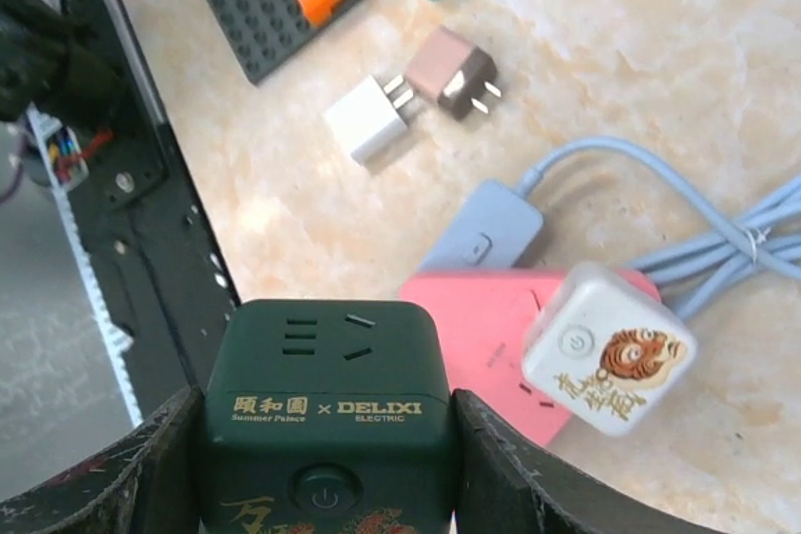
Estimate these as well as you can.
Compare the round power button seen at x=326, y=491 and the dark green cube plug. Which is longer in real life?
1. the dark green cube plug
2. the round power button
1. the dark green cube plug
In terms of the image's left and right, which way does the grey cube adapter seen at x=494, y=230 go to reach the dark green cube plug?
1. left
2. right
1. left
Does sliding the dark green cube plug across to the grey cube adapter bring it closer to the camera or take it farther from the camera?
1. closer
2. farther
2. farther
If the robot picked up the grey cube adapter and carried it to the round power button, would that object end up farther from the camera or closer to it than where it started?
1. closer
2. farther
1. closer
If the robot picked up the round power button, which horizontal direction would it need to carry it to reach the grey cube adapter?
1. right
2. left
1. right
vertically in the picture, does the grey cube adapter go down or up to reach the round power button?
1. down
2. up
1. down
